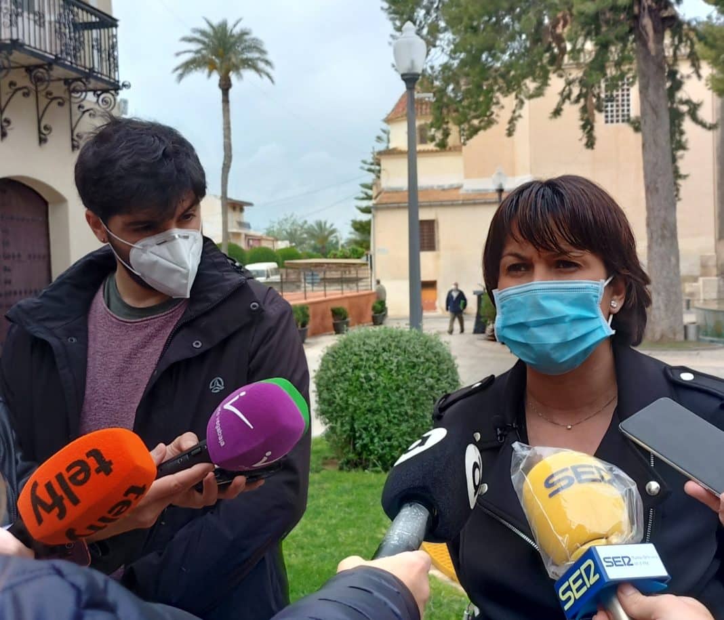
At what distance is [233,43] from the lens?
3259cm

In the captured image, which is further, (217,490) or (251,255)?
(251,255)

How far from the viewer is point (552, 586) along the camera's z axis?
62.5 inches

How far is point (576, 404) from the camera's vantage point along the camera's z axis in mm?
1867

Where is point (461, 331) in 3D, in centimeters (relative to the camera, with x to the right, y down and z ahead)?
(325, 69, 2441)

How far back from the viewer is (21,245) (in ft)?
32.8

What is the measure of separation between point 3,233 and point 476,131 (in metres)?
12.0

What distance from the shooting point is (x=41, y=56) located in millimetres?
9266

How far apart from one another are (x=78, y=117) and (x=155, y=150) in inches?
376

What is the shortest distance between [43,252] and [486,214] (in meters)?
26.5

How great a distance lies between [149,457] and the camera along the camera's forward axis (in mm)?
1371

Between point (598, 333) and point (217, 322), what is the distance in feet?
3.27

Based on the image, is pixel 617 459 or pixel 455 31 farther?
pixel 455 31

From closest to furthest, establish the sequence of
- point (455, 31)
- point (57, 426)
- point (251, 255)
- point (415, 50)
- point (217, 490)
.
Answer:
1. point (217, 490)
2. point (57, 426)
3. point (415, 50)
4. point (455, 31)
5. point (251, 255)

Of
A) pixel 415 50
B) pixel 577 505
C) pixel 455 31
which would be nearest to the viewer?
pixel 577 505

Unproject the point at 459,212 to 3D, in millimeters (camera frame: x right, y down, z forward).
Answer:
(4547, -4563, 34844)

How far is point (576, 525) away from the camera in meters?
1.26

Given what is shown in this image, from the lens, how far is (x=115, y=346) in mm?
2082

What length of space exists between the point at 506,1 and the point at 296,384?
15.2 meters

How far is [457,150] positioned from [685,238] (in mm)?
11071

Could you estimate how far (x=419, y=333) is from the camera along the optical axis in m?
7.01

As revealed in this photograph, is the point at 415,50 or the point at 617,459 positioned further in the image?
the point at 415,50

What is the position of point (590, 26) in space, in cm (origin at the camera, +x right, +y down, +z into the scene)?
(474, -590, 1548)
